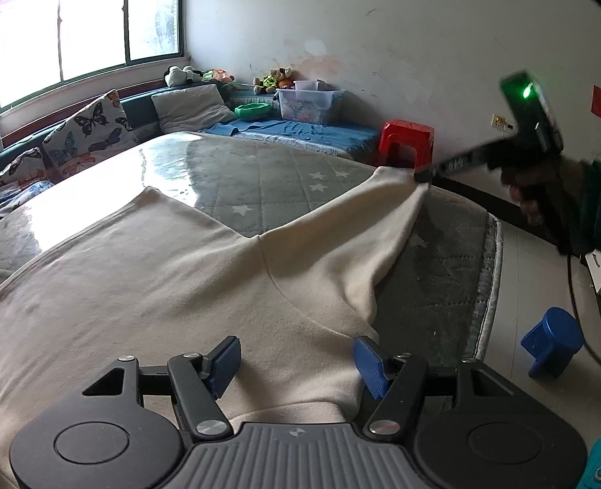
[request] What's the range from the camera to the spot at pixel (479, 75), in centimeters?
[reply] 133 centimeters.
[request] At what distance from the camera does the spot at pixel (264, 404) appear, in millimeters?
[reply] 132 millimeters.
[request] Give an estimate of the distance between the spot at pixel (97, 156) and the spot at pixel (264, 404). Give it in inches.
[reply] 77 inches.
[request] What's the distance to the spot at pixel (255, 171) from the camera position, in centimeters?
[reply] 40 centimeters.
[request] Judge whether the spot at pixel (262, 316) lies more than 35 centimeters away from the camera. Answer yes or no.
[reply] No.
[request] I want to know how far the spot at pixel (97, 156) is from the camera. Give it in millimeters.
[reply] 1465 millimeters.
